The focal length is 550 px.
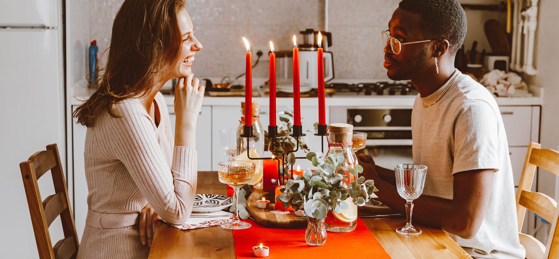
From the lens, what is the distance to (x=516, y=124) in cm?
303

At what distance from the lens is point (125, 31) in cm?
150

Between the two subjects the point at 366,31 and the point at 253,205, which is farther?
the point at 366,31

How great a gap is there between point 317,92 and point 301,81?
175mm

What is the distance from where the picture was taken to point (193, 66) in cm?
350

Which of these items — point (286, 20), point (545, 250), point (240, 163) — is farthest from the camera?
point (286, 20)

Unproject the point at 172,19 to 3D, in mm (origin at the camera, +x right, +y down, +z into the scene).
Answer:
(-294, -302, 1512)

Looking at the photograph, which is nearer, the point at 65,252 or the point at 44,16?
the point at 65,252

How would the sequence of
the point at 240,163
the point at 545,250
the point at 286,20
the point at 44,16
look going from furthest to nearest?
the point at 286,20
the point at 44,16
the point at 545,250
the point at 240,163

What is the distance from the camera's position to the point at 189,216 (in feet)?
4.63

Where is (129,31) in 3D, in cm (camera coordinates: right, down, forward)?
(-40, -27, 149)

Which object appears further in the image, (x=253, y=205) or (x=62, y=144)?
(x=62, y=144)

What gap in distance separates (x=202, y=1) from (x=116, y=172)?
221 cm

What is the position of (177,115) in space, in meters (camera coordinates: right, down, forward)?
(-0.28, -0.04, 1.51)

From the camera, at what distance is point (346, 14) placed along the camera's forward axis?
11.5 feet

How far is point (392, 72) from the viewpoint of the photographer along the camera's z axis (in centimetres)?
161

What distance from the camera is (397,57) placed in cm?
157

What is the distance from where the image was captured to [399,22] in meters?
1.55

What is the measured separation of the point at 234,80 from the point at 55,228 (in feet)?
4.53

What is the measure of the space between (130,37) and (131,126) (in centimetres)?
27

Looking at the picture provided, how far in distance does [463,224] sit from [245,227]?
1.71 ft

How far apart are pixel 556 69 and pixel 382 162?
100cm

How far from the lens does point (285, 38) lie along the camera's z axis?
3.50m
